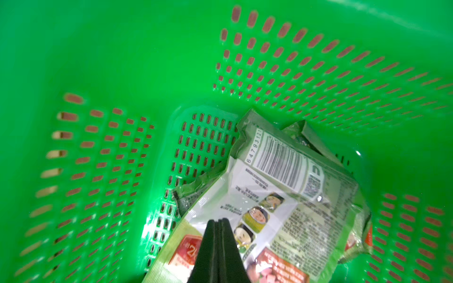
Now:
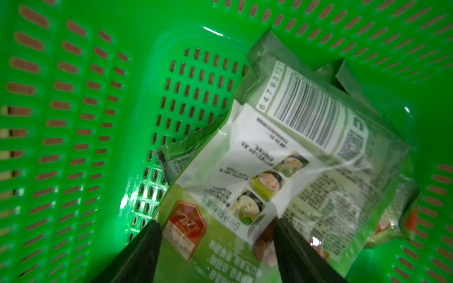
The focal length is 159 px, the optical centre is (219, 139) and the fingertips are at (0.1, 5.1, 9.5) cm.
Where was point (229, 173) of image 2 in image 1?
[227, 209]
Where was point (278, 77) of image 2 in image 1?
[258, 140]
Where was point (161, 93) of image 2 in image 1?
[175, 146]
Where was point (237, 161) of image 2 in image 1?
[233, 199]
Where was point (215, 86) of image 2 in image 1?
[215, 139]
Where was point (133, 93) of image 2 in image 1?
[156, 149]
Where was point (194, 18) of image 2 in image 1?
[202, 97]
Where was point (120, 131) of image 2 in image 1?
[146, 177]
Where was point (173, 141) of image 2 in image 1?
[184, 182]
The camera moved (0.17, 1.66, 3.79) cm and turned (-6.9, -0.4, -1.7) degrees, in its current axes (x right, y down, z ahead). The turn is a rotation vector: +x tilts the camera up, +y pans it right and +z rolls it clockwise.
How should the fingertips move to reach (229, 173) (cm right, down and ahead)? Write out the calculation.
In image 1: (227, 209)
Lens distortion: small, but non-square pixels can throw off triangulation
Depth ≈ 8.2 cm
Right of the camera ≈ 0.5 cm
Down from the camera ≈ 1.6 cm
Offset = (right, down, depth) - fingertips = (0.5, 1.6, 8.2) - (0.1, 5.1, 9.5) = (0.4, -3.5, -1.3) cm
Between the fingers? no
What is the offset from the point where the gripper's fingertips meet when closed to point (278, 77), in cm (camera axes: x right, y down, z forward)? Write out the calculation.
In image 1: (258, 140)
Lens distortion: small, but non-square pixels can throw off triangulation
Depth ≈ 7.9 cm
Right of the camera ≈ 2.9 cm
Down from the camera ≈ -2.9 cm
Offset = (right, down, depth) - fingertips = (2.9, -2.9, 7.9) - (0.1, 5.1, 9.5) = (2.8, -8.0, -1.6) cm
Between the fingers? no
